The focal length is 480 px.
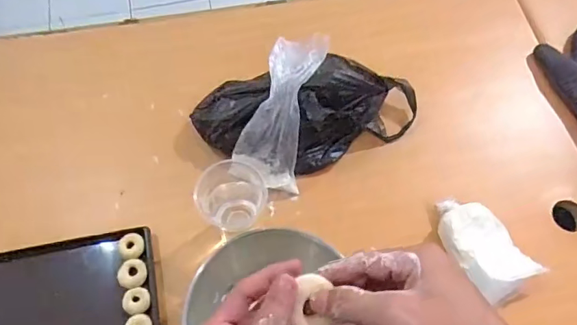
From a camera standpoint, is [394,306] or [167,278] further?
[167,278]

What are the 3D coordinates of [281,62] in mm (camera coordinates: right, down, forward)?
(-10, -139, 663)

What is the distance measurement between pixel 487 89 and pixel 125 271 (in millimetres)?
669

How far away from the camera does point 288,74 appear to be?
650 millimetres

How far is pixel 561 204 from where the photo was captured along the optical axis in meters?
0.719

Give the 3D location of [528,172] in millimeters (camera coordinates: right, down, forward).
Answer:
(378, 16, 748)

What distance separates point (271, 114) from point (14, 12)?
5.460 feet

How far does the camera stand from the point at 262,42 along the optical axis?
0.886m

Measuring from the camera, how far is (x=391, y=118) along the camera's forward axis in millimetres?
774

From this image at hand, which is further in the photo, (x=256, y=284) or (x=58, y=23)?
(x=58, y=23)

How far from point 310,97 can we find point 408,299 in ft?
1.393

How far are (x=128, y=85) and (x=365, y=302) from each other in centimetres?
64.4

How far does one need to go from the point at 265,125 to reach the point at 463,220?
30.7 cm

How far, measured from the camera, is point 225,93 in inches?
29.97

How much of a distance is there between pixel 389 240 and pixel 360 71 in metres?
0.266

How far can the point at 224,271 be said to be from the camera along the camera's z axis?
0.623 metres

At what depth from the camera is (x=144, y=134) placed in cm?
78.5

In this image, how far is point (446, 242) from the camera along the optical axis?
662 mm

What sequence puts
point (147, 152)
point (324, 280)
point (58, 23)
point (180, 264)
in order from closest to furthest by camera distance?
point (324, 280) → point (180, 264) → point (147, 152) → point (58, 23)

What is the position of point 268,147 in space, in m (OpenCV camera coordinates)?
(-0.028, -0.022, 0.693)

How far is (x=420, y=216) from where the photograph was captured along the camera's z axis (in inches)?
30.20

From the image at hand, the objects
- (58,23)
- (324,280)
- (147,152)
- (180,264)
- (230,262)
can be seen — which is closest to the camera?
(324,280)

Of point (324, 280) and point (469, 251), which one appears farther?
point (469, 251)
